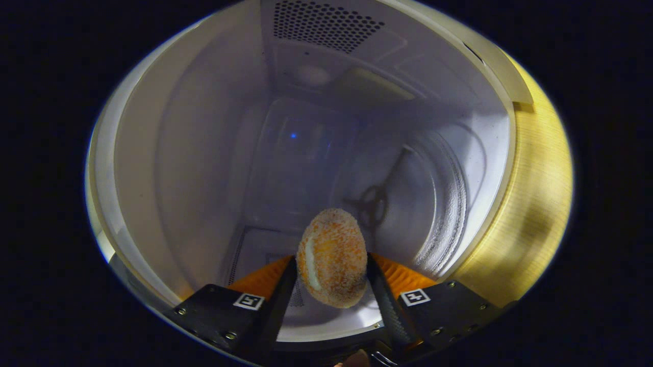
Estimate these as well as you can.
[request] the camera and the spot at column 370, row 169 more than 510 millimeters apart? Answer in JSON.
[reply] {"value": false}
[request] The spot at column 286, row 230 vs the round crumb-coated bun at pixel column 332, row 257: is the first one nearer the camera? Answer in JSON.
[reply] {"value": false}
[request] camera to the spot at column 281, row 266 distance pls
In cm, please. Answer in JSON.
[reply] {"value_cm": 11.1}
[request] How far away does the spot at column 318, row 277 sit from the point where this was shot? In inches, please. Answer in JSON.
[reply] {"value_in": 3.8}
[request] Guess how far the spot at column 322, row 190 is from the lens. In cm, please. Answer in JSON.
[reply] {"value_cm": 32.6}
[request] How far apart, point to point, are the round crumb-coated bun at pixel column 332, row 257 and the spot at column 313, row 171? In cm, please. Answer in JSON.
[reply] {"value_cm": 23.4}
